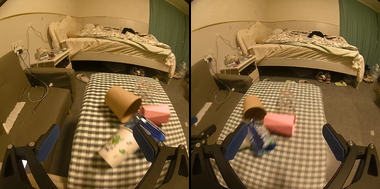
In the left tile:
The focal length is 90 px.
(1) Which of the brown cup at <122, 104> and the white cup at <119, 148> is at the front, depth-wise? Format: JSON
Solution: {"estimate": "white cup"}
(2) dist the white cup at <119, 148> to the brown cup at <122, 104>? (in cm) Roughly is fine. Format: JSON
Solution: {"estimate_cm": 11}
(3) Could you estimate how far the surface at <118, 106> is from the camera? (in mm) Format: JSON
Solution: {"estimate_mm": 226}
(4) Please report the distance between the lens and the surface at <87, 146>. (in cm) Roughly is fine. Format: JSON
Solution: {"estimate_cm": 20}
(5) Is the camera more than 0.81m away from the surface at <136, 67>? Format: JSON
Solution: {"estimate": true}
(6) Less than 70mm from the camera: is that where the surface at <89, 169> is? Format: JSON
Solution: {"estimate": false}
